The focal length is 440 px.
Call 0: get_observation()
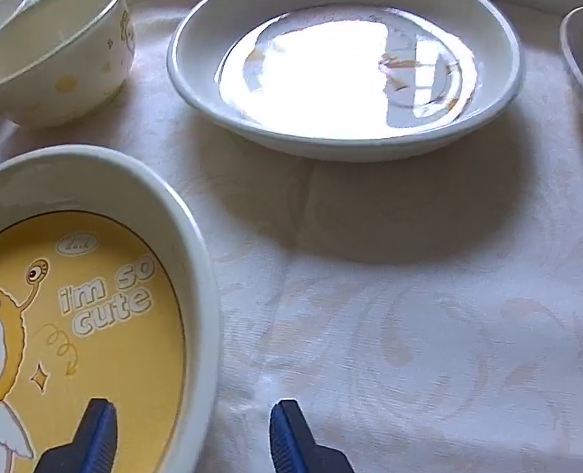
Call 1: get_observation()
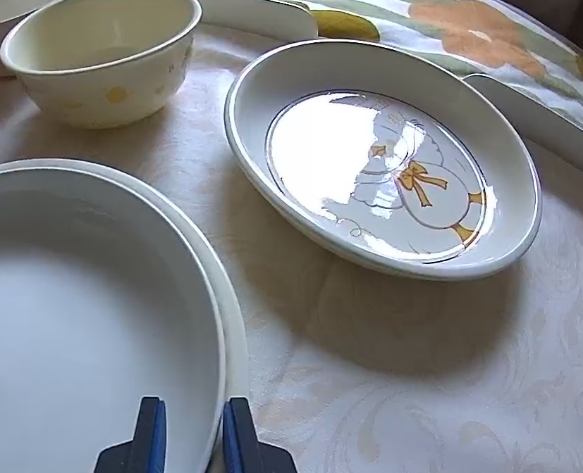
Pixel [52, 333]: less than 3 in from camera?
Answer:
no
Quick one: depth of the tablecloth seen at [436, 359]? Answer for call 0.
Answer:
5.6 in
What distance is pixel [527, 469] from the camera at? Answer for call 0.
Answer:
4.6 in
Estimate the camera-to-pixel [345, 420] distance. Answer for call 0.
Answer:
5.3 in
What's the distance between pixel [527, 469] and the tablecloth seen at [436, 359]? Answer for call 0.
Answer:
2.1 in
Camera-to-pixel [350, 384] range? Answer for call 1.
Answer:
6.5 in
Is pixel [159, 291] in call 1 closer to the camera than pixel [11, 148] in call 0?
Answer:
yes
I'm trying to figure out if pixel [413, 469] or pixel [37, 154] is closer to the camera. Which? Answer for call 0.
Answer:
pixel [413, 469]
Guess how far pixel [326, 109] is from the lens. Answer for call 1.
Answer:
10.0 in
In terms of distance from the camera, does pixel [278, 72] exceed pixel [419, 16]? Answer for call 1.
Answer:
no
